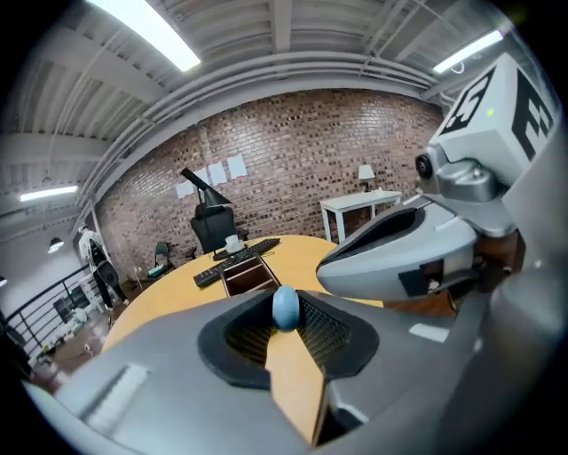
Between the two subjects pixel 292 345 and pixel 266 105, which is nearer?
pixel 292 345

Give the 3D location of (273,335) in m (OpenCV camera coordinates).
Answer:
(-0.019, 0.223, 0.224)

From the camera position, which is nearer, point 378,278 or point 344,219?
point 378,278

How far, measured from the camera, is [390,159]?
165.5 cm

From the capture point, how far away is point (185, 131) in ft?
4.961

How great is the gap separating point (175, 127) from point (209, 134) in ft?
2.273

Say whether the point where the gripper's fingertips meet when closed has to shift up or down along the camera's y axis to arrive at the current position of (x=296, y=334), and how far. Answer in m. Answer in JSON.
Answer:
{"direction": "down", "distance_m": 0.159}

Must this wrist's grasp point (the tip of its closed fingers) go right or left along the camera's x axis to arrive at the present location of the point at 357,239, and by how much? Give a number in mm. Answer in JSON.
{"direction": "right", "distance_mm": 50}

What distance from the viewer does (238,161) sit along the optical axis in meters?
1.657

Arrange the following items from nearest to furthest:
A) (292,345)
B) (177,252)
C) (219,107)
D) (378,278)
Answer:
(378,278)
(292,345)
(219,107)
(177,252)

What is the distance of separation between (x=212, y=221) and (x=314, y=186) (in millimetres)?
1385

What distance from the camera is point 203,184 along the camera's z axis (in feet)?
2.106

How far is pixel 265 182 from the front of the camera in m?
1.742

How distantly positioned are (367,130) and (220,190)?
234.0 cm

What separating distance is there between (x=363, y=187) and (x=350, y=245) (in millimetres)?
2098

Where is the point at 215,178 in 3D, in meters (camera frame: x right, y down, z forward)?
(-0.946, -0.647, 1.690)

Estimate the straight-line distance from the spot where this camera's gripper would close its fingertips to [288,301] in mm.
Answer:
20

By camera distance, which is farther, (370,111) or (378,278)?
(370,111)

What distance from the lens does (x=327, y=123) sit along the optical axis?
5.101 ft

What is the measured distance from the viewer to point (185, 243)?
1917 mm

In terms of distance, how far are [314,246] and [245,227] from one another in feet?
4.825

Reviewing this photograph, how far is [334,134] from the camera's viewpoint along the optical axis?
159.2cm

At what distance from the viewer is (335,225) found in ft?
6.028

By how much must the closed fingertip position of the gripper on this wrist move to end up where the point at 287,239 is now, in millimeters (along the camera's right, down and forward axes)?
(18, 29, 634)

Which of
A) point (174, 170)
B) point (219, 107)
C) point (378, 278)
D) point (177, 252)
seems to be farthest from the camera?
point (177, 252)

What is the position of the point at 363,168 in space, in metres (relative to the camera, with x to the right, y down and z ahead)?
(1.074, -0.757, 1.567)

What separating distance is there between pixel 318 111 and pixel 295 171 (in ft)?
3.124
